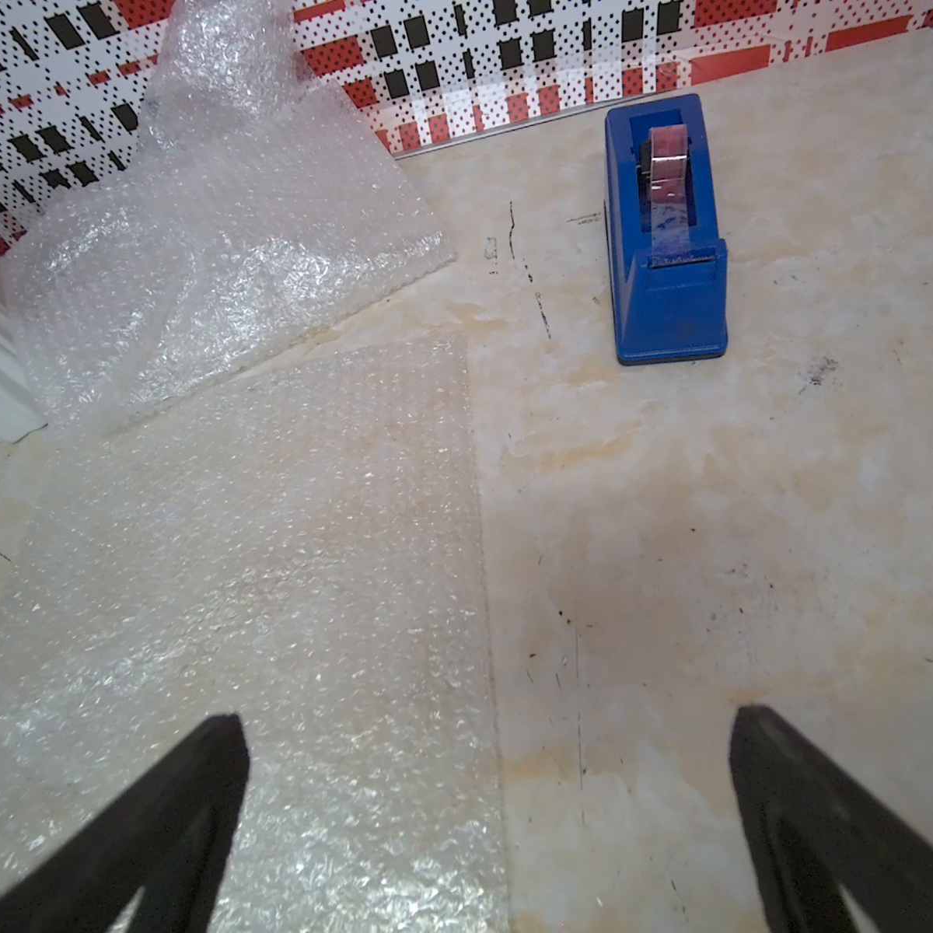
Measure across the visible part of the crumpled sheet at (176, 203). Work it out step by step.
Actual span ≈ 29.5 cm
Opposite edges: (7, 293), (355, 109)
Span in the image = √((355 − 7)² + (293 − 109)²) = 394 px
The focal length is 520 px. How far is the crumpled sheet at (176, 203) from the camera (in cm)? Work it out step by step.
Depth = focal length × actual span ÷ span in the image = 520 × 29.5 ÷ 394 = 38.9 cm
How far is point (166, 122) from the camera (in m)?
0.44
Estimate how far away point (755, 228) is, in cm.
36.1
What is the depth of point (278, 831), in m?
0.23
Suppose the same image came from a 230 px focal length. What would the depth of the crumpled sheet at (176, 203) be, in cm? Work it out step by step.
Depth = focal length × actual span ÷ span in the image = 230 × 29.5 ÷ 394 = 17.2 cm
